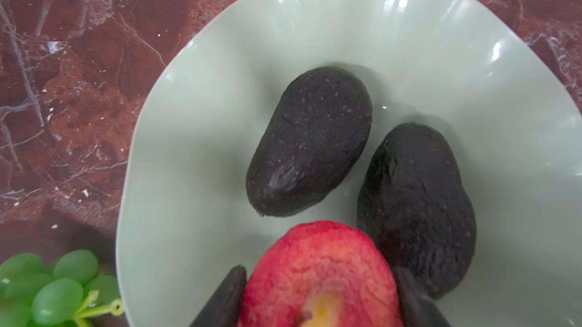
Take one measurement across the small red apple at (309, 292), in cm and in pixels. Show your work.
Physical size: about 4.8 cm
Edge pixels: (244, 292), (396, 292)
Size in pixels = 396 - 244 = 152 px
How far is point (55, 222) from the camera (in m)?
0.177
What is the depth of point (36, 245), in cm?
17.4
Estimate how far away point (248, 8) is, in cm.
14.8
